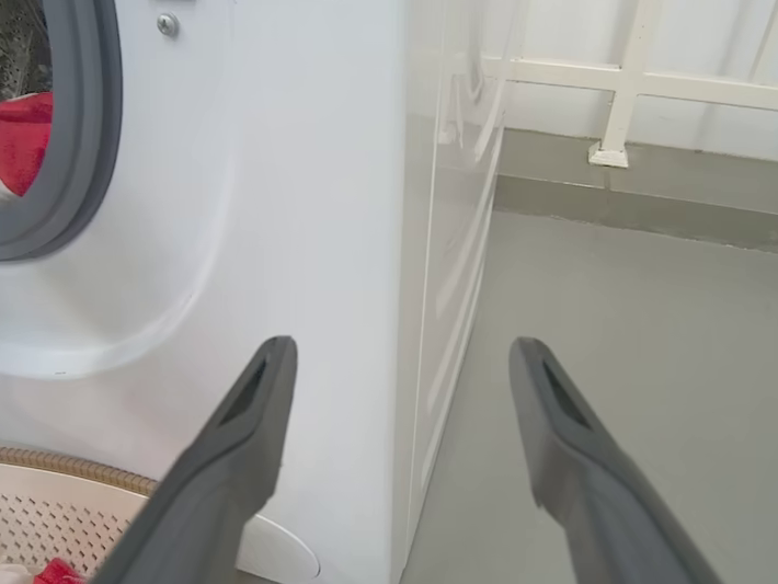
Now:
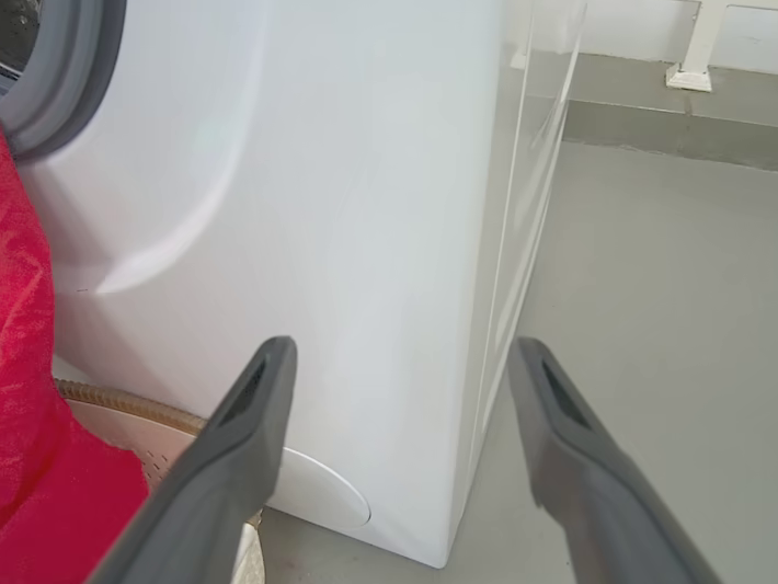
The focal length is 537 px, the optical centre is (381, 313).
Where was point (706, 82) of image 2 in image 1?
[623, 160]
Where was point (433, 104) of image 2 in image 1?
[354, 250]
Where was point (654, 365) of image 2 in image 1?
hidden
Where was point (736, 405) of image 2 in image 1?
[650, 454]
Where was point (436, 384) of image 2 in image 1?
[370, 451]
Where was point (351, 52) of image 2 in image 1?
[293, 212]
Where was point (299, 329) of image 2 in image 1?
hidden
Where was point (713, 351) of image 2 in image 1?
[631, 405]
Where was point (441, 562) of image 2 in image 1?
out of view
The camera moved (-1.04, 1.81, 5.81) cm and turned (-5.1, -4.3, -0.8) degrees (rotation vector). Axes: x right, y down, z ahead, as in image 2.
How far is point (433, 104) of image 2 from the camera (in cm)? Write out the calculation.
In image 1: (354, 250)
Lens distortion: small
With the camera's turn undone = (354, 250) rotated by (5.1, 4.3, 0.8) degrees = (395, 201)
Disparity in y = 201 − 104 = 97 px
Pixels from centre = 201 − 313 = -112 px
Depth = (focal length × move down − pixels from centre × move ahead) ÷ disparity = (537 × 1.81 − (-112) × 5.81) ÷ 97 = (971.97 − (-650.72)) ÷ 97 = 1622.69 ÷ 97 = 16.7 cm
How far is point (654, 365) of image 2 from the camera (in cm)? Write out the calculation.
In image 1: hidden, so can't triangulate
Depth by eye ≈ 57.4 cm
